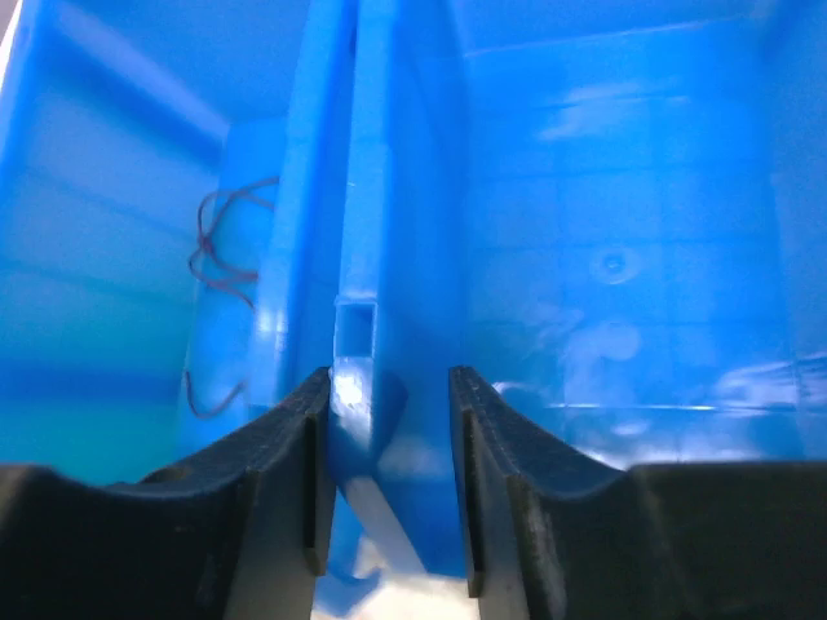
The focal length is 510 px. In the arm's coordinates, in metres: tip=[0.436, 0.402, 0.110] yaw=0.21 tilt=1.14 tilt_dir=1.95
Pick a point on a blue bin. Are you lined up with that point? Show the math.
Blue bin: pixel (584, 212)
Where the gripper would land, going straight down: (396, 379)
Gap right in the image ≈ 0.056 m
Gap up in the image ≈ 0.078 m
Image right, in the arm's axes = (cos(yaw), sin(yaw)) = (cos(0.21), sin(0.21)) = (0.978, 0.208)
Image up, in the arm's axes = (-sin(yaw), cos(yaw)) = (-0.208, 0.978)
Move = gap right · image right + gap up · image up = 0.056 · (0.978, 0.208) + 0.078 · (-0.208, 0.978) = (0.039, 0.088) m
New position = tip + move = (0.436, 0.402) + (0.039, 0.088) = (0.475, 0.490) m
Distance to move = √(0.039² + 0.088²) = 0.096 m
Lined up (within 0.02 m)? 0.096 ≥ 0.02, so no
